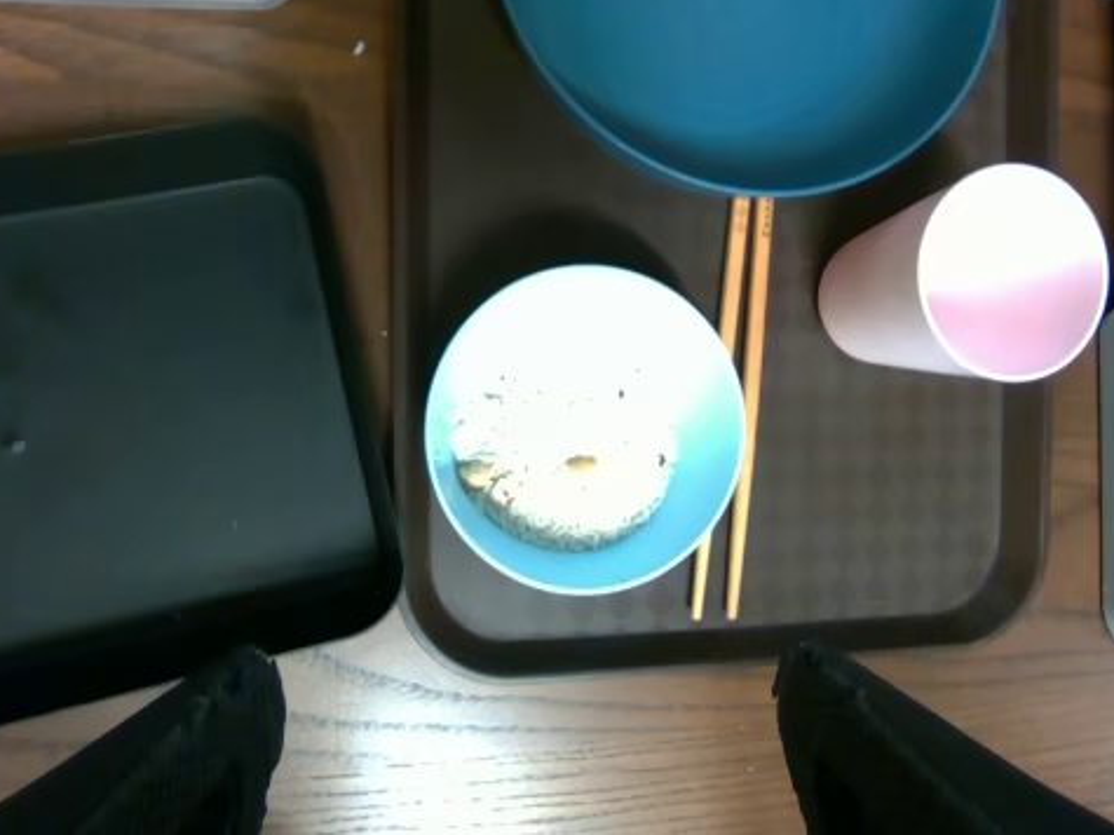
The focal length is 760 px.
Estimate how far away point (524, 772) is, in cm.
33.1
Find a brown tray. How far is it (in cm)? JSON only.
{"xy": [897, 538], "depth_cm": 35.5}
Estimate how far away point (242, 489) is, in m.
0.30
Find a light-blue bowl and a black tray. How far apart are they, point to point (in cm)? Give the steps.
Light-blue bowl: pixel (582, 322), depth ≈ 30.0 cm
Black tray: pixel (83, 505), depth ≈ 29.4 cm
Difference in the image plane ≈ 20.7 cm
Depth difference = 30.0 − 29.4 = 0.6 cm
Total distance = √(difference in the image plane² + depth difference²) = √(20.7² + 0.6²) = 20.7 cm
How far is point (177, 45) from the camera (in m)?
0.30
